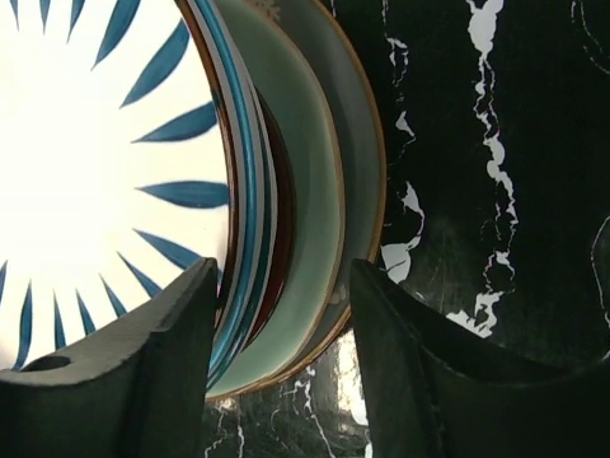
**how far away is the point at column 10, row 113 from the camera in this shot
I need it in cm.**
around 19.8 cm

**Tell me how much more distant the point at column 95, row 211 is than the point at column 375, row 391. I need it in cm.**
around 7.9 cm

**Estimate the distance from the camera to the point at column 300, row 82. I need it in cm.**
around 19.0 cm

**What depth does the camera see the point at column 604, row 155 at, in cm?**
around 19.0 cm

